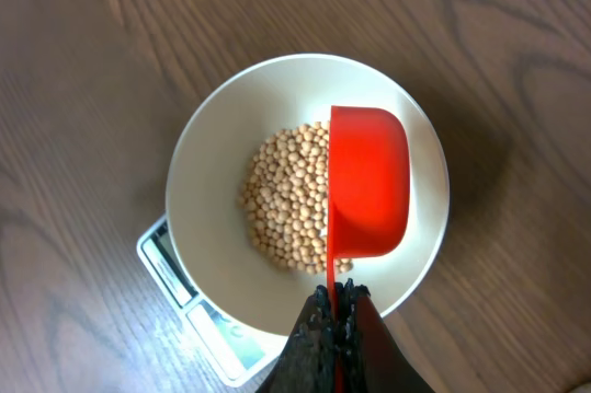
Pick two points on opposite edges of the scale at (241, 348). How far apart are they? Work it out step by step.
Real span ≈ 15.2 cm
Edges: (138, 242), (262, 367)
Span in pixels = √((262 - 138)² + (367 - 242)²) = 176 px
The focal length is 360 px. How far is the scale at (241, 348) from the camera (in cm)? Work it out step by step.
Depth = focal length × real span / span in pixels = 360 × 15.2 / 176 = 31.1 cm
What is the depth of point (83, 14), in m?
0.37
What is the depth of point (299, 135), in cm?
27.0
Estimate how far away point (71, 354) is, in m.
0.32
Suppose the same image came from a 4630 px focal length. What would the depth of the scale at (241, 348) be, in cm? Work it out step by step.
Depth = focal length × real span / span in pixels = 4630 × 15.2 / 176 = 399.9 cm
